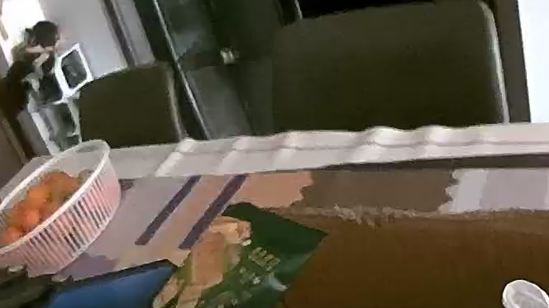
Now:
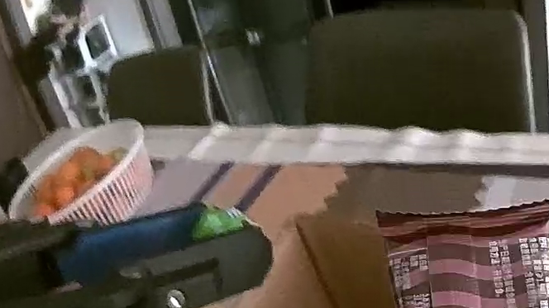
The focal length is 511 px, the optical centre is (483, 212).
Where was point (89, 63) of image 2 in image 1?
[67, 92]
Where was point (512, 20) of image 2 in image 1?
[478, 10]
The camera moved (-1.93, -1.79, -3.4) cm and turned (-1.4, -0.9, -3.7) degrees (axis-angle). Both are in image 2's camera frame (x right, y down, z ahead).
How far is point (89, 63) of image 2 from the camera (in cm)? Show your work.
Match in image 1: (67, 92)
Lens distortion: too large to triangulate
Depth ≈ 158.6 cm
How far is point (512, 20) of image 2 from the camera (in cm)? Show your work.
Match in image 1: (478, 10)
Lens distortion: too large to triangulate
Depth ≈ 66.9 cm
